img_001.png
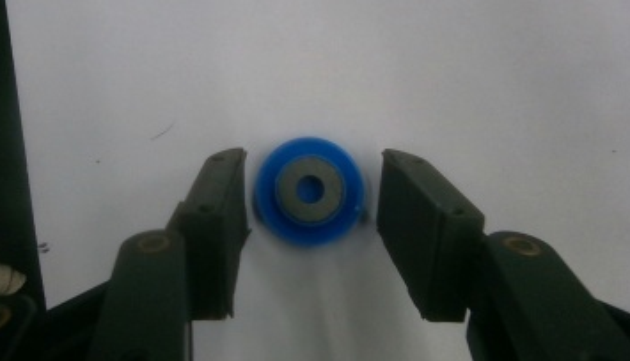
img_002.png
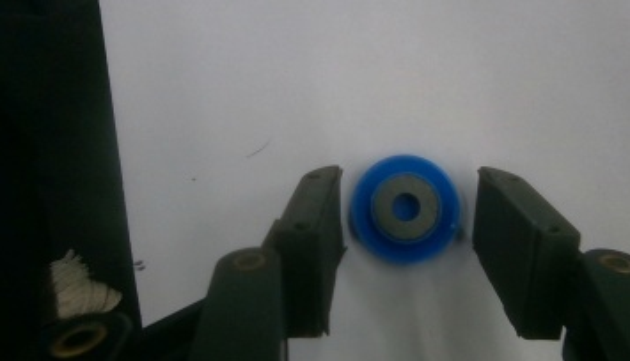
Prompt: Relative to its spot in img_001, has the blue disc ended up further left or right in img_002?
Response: Right.

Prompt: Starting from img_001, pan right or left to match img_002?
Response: Left.

